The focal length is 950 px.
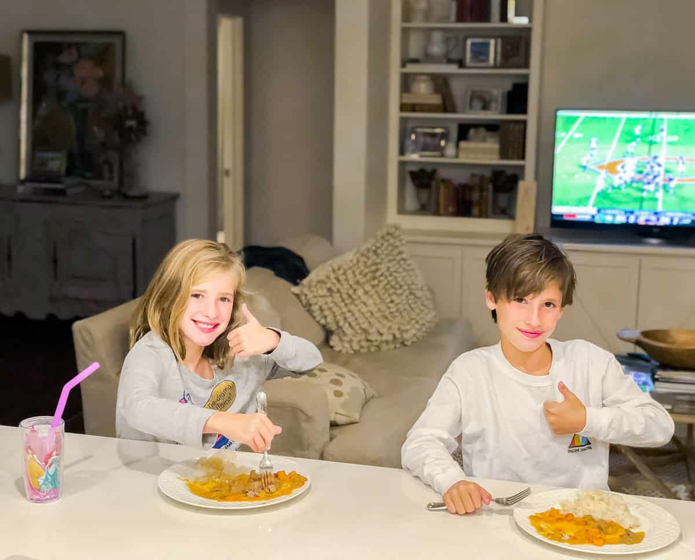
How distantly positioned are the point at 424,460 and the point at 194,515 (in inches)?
16.1

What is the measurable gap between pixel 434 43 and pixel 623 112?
1.12 metres

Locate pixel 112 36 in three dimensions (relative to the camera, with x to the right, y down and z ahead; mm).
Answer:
(-1512, -1564, 6074)

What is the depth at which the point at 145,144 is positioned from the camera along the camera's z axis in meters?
6.23

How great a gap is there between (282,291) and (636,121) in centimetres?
240

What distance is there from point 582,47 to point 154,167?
282 centimetres

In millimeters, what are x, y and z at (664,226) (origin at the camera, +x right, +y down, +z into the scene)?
(1688, -283, 5043)

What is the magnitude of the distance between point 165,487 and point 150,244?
4.33 metres

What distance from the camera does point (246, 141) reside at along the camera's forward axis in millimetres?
6496

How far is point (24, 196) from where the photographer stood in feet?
18.9

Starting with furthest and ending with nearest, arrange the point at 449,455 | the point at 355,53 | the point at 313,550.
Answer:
the point at 355,53
the point at 449,455
the point at 313,550

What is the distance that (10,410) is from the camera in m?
4.26

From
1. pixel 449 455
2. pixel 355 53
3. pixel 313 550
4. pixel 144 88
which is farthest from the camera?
pixel 144 88

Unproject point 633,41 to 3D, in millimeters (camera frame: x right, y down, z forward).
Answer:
(1602, -1336, 5301)

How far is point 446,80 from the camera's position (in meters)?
5.45

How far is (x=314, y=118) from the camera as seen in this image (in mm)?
6293

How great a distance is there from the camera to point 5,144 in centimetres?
642

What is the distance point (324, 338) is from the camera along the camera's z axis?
381cm

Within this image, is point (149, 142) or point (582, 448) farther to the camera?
point (149, 142)

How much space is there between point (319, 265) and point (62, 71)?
2.94 metres

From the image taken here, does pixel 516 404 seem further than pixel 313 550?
Yes

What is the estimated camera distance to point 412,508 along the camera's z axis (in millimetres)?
1528

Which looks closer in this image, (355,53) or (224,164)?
(355,53)
